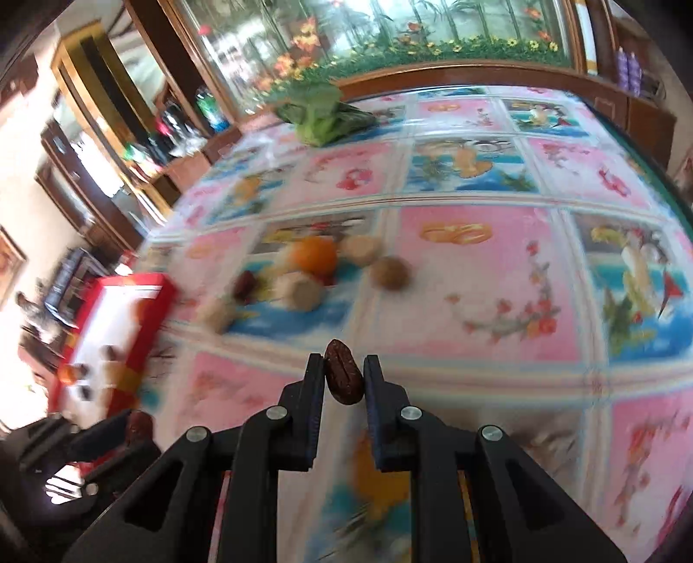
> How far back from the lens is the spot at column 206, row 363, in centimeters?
approximately 18.8 centimeters
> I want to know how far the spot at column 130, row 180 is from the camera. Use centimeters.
approximately 146.9 centimeters
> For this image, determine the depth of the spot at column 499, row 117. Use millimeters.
approximately 272 millimeters
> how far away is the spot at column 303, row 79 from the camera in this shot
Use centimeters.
approximately 98.1 centimeters
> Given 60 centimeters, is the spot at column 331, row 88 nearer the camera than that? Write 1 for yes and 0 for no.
1
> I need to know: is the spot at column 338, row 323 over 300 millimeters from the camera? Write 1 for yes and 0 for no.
0
